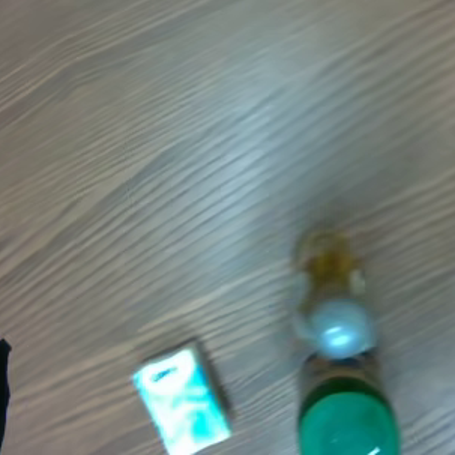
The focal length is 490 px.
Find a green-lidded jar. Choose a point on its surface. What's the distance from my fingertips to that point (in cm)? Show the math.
Where the fingertips would meet: at (263, 361), depth ≈ 9.5 cm
Green-lidded jar: at (347, 419), depth ≈ 30.7 cm
Forward = object depth - fingertip depth = 30.7 - 9.5 = 21.2 cm
Right of the fingertips ≈ 5.3 cm
Down from the fingertips ≈ 11.5 cm
Straight-line distance = sqrt(forward^2 + right^2 + down^2) = sqrt(21.2^2 + 5.3^2 + 11.5^2) = 24.7 cm
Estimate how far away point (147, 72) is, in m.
0.399
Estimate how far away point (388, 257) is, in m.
0.387
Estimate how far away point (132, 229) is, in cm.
40.1
